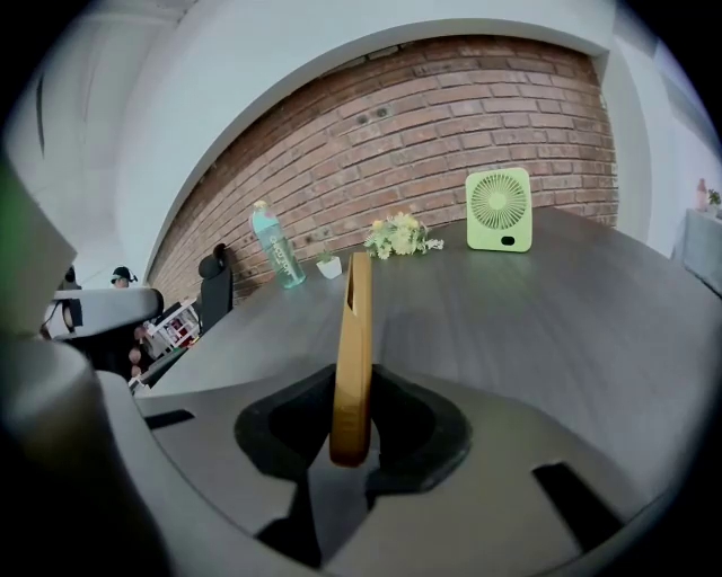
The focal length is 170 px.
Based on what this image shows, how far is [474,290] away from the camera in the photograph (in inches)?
8.89

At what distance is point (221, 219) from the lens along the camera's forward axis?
0.816 m

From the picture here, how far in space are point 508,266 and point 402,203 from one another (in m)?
0.443

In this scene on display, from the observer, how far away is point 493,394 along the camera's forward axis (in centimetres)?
10.5

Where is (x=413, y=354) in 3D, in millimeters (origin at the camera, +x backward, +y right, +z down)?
(-174, 59, 78)

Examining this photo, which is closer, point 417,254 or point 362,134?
point 417,254

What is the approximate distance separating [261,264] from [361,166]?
2.445ft

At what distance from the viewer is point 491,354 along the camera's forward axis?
13.6 centimetres

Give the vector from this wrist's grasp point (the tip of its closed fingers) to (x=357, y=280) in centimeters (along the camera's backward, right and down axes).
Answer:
(-1.6, 0.5, -5.6)

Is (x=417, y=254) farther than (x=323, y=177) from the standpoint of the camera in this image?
No

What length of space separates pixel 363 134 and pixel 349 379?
70.4cm

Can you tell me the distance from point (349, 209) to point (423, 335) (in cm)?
58.3

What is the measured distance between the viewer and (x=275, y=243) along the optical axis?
1.489 feet

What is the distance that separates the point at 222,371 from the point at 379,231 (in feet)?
1.590

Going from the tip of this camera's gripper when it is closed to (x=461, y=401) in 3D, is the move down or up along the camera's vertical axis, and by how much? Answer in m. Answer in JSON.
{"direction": "down", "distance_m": 0.045}

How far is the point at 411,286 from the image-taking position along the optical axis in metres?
0.294

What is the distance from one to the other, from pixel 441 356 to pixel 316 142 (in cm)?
76.2

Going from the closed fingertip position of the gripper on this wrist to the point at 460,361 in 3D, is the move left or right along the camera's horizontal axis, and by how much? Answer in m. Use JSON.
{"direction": "right", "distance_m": 0.107}

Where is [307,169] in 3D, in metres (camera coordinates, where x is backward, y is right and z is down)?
(-0.592, -0.208, -0.459)

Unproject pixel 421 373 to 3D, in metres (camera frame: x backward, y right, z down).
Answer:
(-0.151, 0.061, 0.089)

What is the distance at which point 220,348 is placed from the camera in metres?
0.320

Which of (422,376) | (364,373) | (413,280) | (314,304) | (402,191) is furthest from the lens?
(402,191)

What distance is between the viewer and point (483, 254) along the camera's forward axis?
302 millimetres

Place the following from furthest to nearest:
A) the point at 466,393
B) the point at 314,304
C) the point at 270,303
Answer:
1. the point at 270,303
2. the point at 314,304
3. the point at 466,393

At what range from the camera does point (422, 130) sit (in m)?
0.434

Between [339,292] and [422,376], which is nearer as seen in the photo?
[422,376]

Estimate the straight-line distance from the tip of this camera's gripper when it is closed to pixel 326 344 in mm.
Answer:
140
